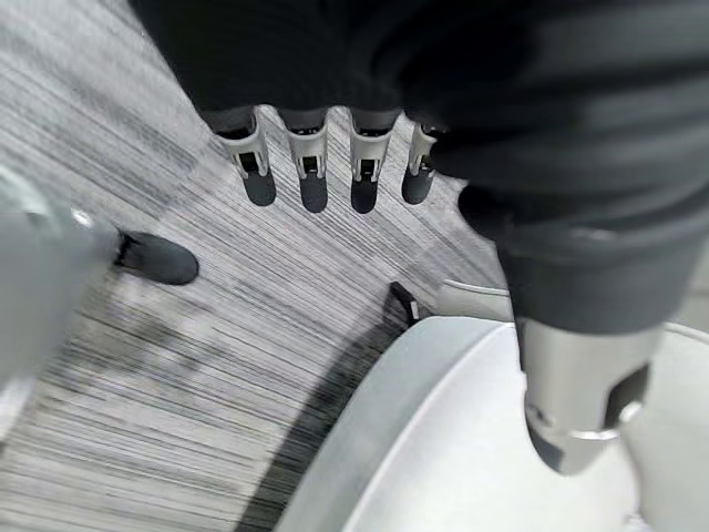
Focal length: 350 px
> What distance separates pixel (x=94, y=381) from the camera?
approximately 20.9 inches
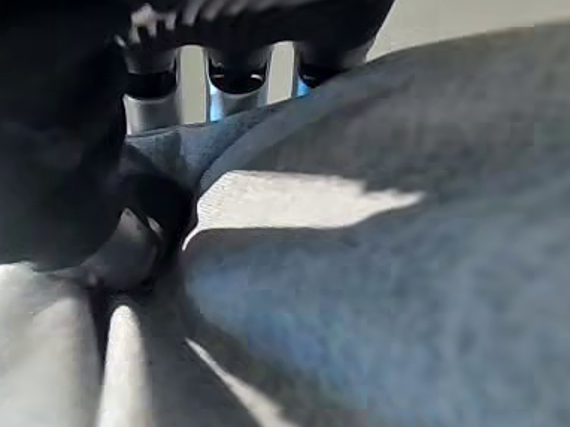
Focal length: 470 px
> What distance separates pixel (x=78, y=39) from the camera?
approximately 2.3 inches
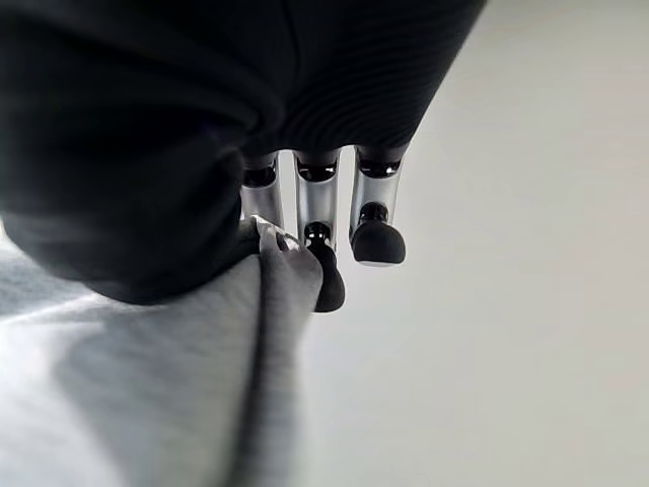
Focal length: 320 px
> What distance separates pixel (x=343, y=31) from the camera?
approximately 2.0 inches
